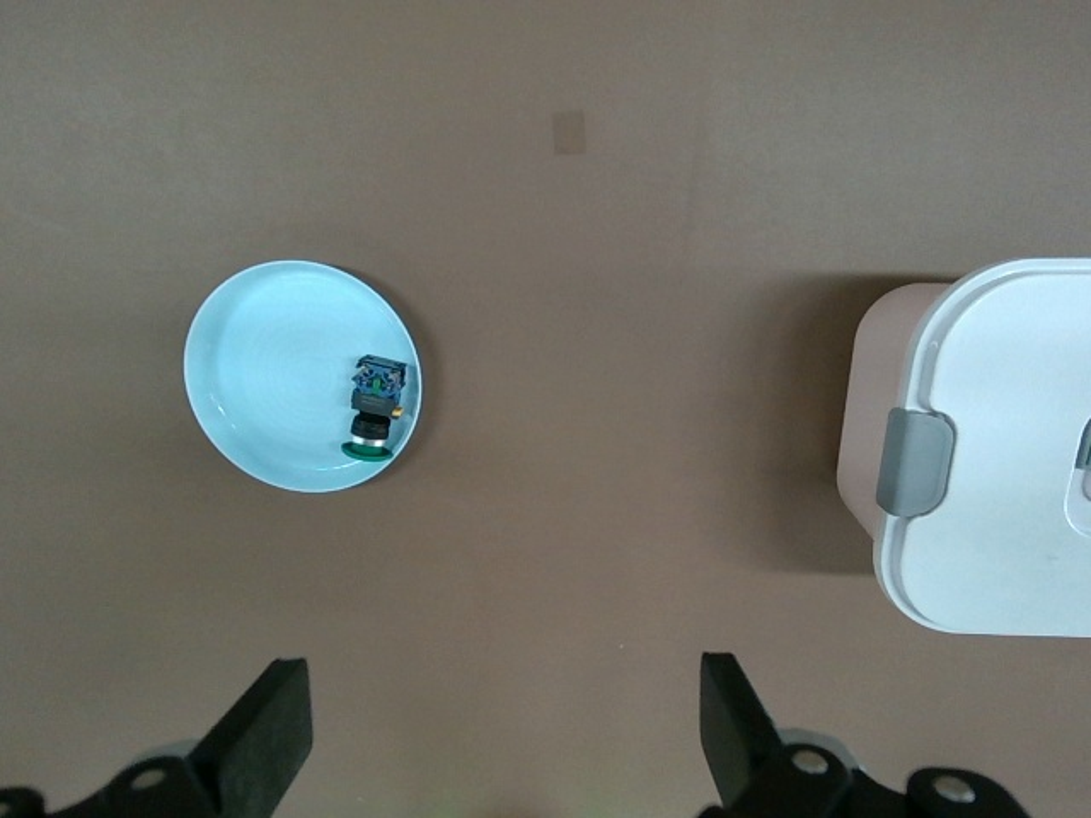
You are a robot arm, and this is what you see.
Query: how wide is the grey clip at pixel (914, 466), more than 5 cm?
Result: nope
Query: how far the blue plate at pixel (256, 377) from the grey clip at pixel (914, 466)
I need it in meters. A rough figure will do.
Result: ~0.48 m
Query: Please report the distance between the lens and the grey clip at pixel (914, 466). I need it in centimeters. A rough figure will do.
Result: ~39 cm
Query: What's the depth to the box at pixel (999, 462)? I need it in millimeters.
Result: ~388 mm
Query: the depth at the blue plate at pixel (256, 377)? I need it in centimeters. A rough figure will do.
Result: ~53 cm
